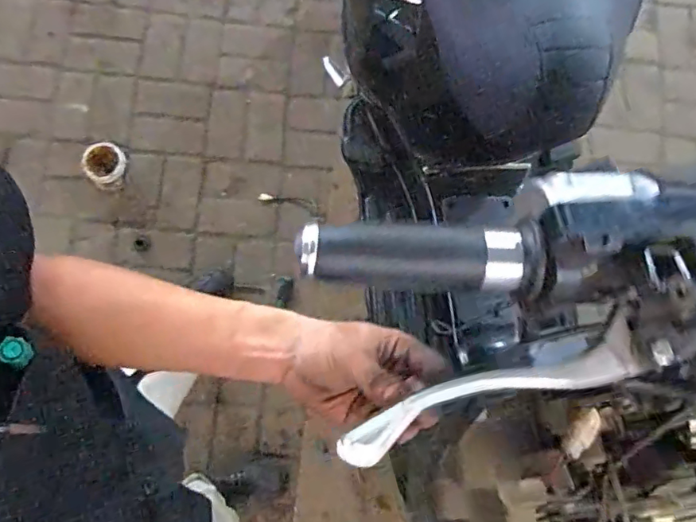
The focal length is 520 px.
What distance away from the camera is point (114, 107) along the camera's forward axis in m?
1.38

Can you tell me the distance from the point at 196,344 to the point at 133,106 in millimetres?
1223

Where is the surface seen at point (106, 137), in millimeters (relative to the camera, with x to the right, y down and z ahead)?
(-654, -334, 1349)

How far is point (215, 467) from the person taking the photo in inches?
47.05

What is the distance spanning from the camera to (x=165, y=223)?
1347 millimetres

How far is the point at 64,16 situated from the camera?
1402 millimetres

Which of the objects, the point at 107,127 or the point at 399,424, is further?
the point at 107,127

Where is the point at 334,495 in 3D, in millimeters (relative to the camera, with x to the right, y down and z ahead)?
(-34, 553, 1221)

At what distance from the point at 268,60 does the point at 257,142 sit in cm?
25.9

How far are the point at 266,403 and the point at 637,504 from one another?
0.88m

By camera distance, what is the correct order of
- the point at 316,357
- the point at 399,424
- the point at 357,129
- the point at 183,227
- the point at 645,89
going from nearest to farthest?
the point at 399,424 → the point at 316,357 → the point at 357,129 → the point at 183,227 → the point at 645,89

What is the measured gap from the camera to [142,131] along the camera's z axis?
4.475ft

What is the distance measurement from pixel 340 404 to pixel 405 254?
101.2 centimetres

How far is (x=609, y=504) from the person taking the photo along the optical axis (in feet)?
1.67

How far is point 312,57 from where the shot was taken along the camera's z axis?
144.8cm

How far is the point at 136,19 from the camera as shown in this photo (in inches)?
56.34

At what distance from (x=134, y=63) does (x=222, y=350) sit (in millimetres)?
1319

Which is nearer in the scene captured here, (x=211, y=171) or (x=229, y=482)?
(x=229, y=482)

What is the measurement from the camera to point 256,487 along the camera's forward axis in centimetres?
120.0

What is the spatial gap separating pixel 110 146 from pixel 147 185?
138 millimetres

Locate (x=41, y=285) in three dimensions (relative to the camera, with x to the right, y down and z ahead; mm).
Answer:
(-215, 17, 346)

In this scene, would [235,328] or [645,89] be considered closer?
[235,328]

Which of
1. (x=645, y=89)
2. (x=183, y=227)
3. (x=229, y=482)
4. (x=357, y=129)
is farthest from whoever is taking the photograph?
(x=645, y=89)
